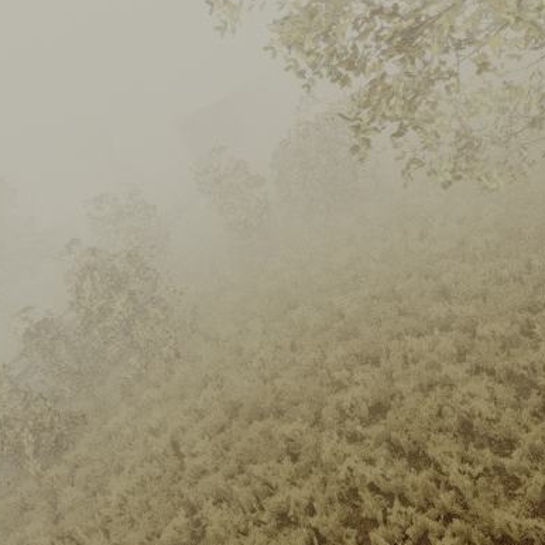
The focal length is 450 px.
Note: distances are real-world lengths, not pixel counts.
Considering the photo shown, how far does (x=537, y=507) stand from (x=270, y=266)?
11505mm

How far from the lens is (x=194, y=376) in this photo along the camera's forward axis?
11.5 m

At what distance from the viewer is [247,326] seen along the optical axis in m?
12.7

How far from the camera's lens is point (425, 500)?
6488 millimetres

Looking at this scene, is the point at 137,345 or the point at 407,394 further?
the point at 137,345

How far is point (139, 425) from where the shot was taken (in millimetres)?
10815

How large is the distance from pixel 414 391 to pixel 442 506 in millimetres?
2509

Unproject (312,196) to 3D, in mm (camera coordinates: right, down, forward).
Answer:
(1746, -3162, 19860)

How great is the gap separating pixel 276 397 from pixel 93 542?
4.46 meters

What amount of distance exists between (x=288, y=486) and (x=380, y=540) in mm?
1790

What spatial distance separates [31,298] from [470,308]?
26.8 m

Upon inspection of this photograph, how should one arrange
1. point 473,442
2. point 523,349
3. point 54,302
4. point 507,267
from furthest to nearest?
1. point 54,302
2. point 507,267
3. point 523,349
4. point 473,442

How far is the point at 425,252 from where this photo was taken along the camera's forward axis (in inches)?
476

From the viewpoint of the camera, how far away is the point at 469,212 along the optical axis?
13723mm

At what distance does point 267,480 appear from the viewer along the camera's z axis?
7863mm

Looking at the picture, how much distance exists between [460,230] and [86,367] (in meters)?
11.8

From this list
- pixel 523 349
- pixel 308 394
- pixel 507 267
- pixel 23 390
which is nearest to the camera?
pixel 523 349

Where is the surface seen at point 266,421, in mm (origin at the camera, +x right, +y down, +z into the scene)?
(-127, 3053, 8939)

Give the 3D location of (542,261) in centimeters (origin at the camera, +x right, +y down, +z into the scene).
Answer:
(609, -20, 1015)

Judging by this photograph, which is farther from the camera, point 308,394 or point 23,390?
point 23,390

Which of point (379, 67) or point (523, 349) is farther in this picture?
point (523, 349)

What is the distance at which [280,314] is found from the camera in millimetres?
13126

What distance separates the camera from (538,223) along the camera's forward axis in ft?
39.1
